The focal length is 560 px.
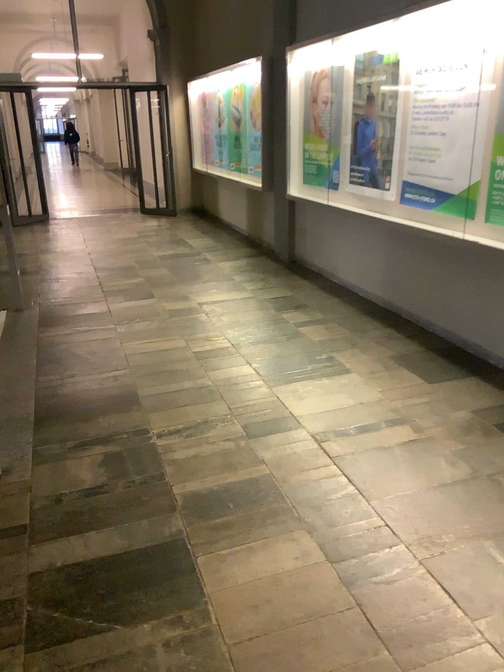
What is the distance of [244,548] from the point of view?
6.87ft

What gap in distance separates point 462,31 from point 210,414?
2.81 meters

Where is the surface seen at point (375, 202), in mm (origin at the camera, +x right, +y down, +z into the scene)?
(1028, -1045, 4609)

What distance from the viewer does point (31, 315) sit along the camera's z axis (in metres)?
4.77

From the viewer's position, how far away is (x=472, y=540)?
210cm

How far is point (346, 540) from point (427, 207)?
2.64 m

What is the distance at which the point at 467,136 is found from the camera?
3.49 metres

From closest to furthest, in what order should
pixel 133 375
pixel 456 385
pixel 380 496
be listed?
pixel 380 496 → pixel 456 385 → pixel 133 375

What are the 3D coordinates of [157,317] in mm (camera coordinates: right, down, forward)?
(-776, -91, 4633)

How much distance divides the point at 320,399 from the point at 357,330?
1.20 metres

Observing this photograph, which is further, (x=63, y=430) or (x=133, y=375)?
(x=133, y=375)

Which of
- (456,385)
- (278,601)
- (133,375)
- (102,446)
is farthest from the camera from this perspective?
(133,375)

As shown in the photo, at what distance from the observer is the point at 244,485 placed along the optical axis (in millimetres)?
2467

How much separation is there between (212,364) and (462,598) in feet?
7.20

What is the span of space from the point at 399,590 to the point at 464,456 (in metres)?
0.94

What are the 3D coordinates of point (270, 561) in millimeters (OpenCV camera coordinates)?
(71, 846, 2025)

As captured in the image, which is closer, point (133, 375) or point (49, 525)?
point (49, 525)

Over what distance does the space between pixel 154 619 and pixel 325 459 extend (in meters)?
1.12

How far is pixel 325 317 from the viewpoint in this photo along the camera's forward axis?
4578 millimetres

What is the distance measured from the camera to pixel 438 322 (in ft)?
13.5

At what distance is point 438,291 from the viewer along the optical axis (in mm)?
4059

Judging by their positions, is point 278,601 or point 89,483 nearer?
point 278,601

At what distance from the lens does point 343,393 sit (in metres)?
3.28
